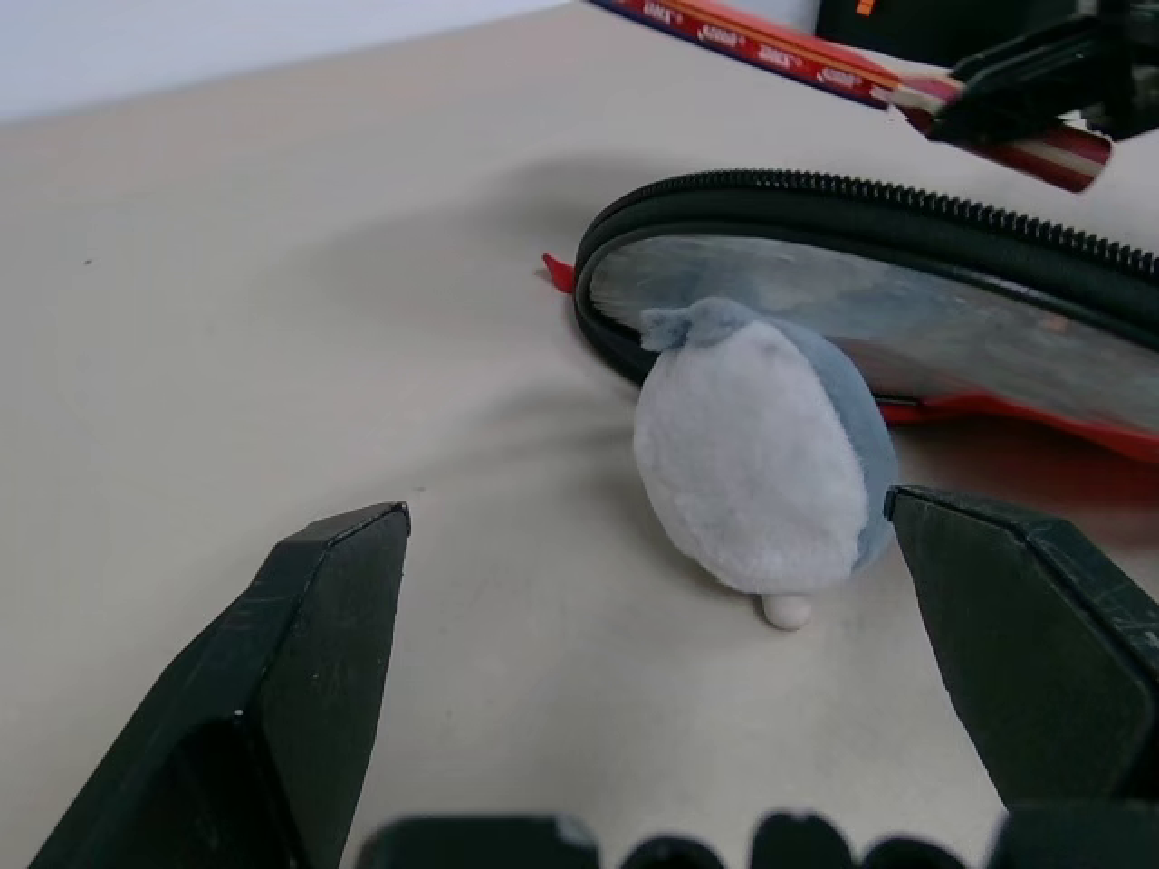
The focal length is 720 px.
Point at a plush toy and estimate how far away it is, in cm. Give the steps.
Location: (766, 460)
Edges: (641, 321), (866, 564)
Span in the image = √((866 − 641)² + (564 − 321)²) = 331 px
Real span ≈ 7.9 cm
Distance from the camera = focal length × real span / span in the image = 720 × 7.9 / 331 = 17.2 cm
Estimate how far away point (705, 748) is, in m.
0.17
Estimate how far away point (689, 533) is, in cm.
17.8
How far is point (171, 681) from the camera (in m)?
0.06
